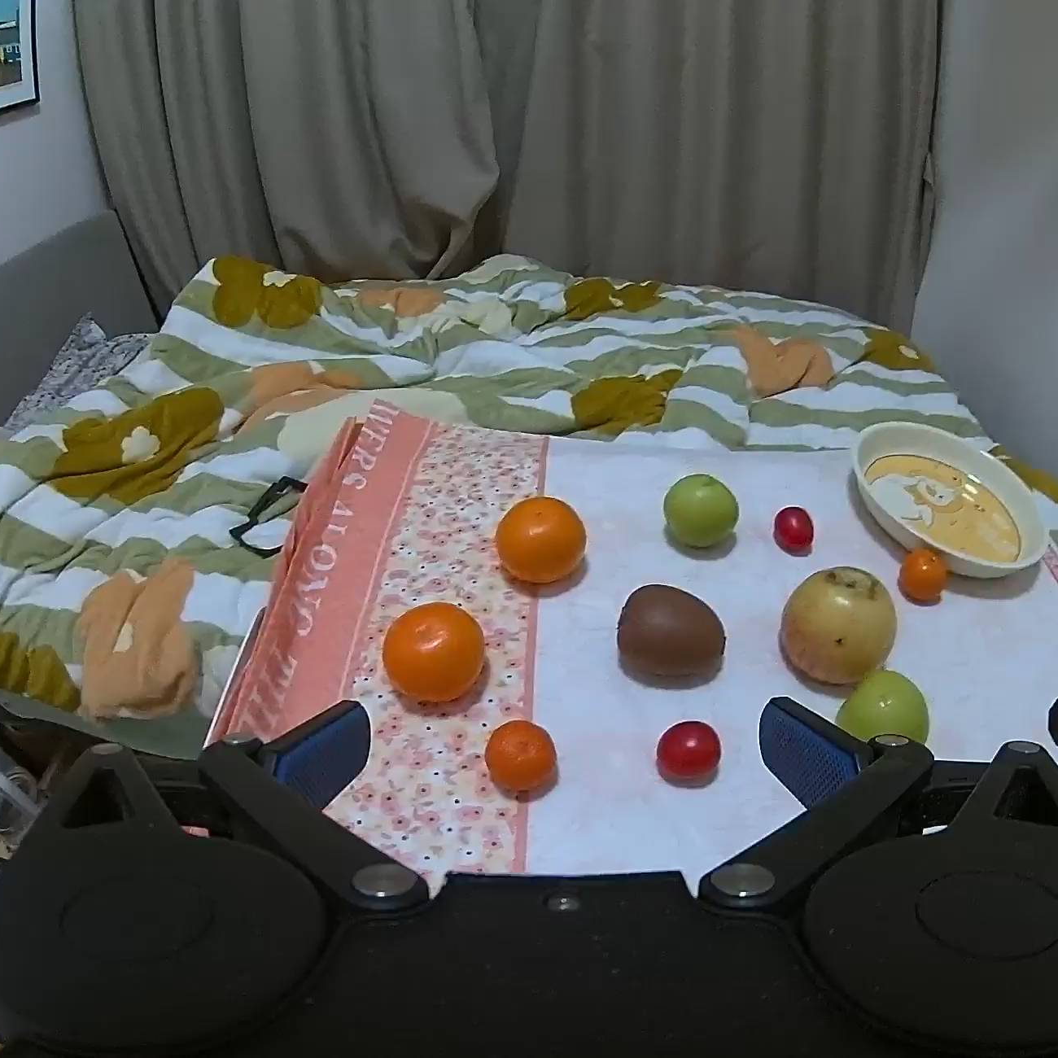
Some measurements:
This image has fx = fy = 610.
I need the width of the green apple near (701, 512). Roughly is fine. The true width of the green apple near (701, 512) is 2 inches.
Which sits in front relative to the camera, the striped quilt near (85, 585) or the green apple near (701, 512)? In the depth comparison of the striped quilt and the green apple near (701, 512), the closer one is the green apple.
